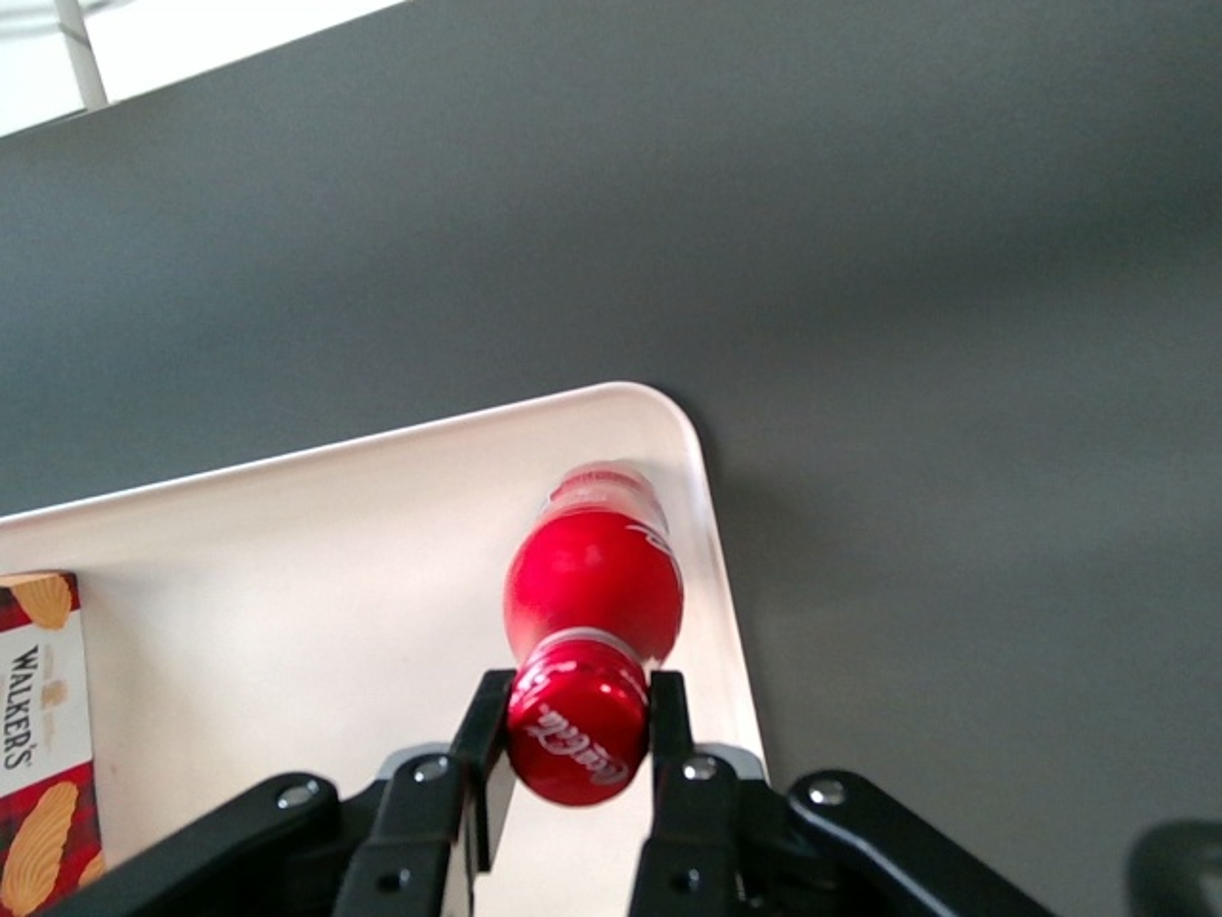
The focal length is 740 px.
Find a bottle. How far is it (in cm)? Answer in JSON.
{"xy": [592, 583], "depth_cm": 17.0}
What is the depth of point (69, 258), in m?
0.346
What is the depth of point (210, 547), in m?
0.342
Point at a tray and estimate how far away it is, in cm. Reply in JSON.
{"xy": [294, 610], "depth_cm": 33.9}
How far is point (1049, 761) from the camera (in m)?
0.311
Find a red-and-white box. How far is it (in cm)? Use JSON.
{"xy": [48, 801], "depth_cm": 32.3}
